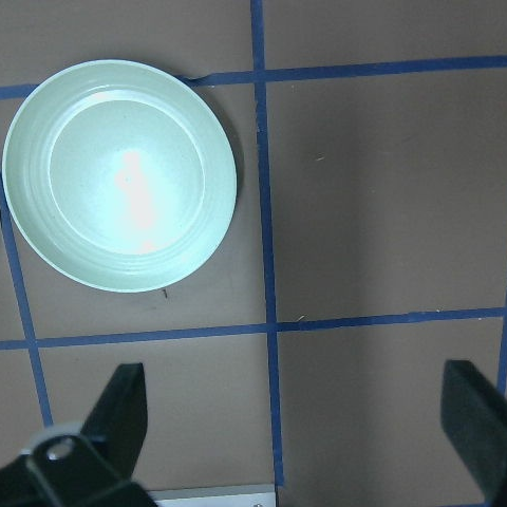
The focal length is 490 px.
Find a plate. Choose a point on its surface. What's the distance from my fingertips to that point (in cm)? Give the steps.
Where the fingertips would meet: at (293, 371), depth ≈ 15.9 cm
Plate: at (120, 179), depth ≈ 43.8 cm
Forward = object depth - fingertip depth = 43.8 - 15.9 = 27.9 cm
Right of the fingertips ≈ -13.3 cm
Down from the fingertips ≈ -10.3 cm
Total distance = √(forward² + right² + down²) = √(27.9² + (-13.3)² + (-10.3)²) = 32.6 cm
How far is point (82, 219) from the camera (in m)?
0.446
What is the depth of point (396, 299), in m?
0.487
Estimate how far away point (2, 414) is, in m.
0.513
